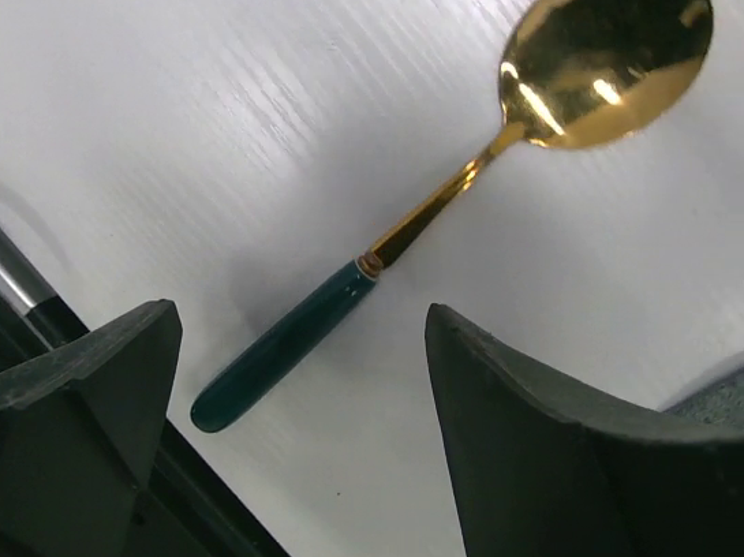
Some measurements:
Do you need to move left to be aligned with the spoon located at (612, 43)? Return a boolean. False
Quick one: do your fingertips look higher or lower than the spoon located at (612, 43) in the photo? Lower
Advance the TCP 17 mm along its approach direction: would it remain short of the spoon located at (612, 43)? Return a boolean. True
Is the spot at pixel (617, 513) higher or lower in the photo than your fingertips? Lower
